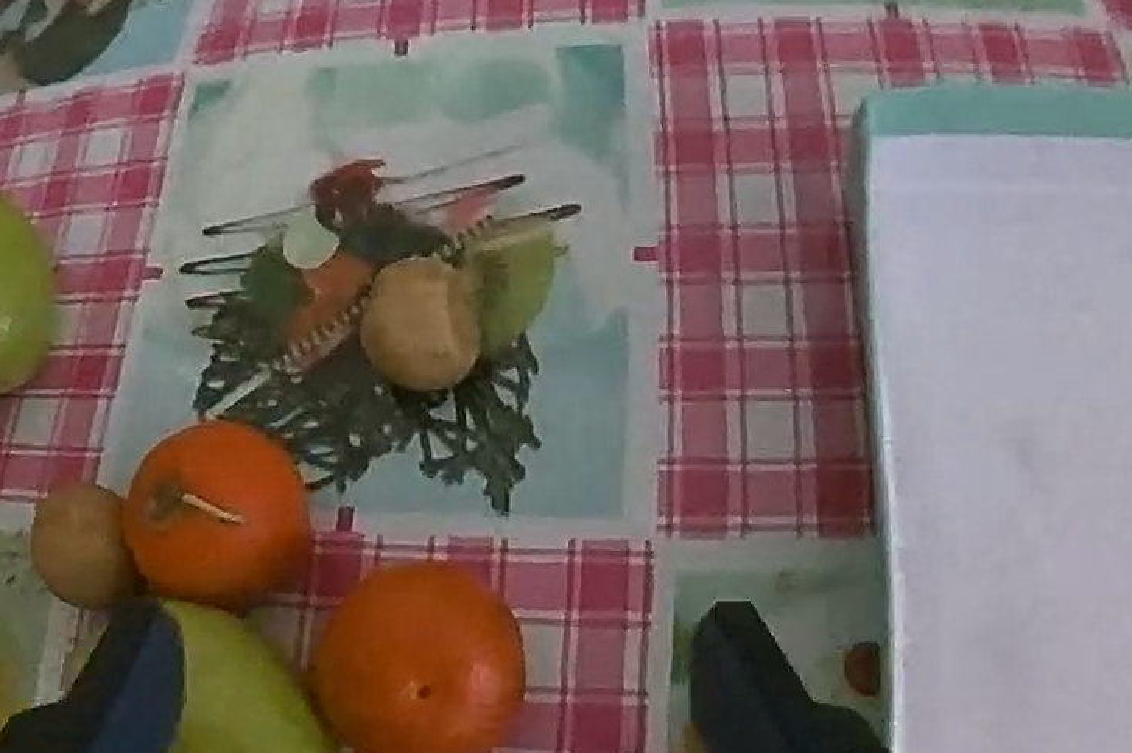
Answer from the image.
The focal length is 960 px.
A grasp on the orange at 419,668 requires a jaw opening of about 34 mm.
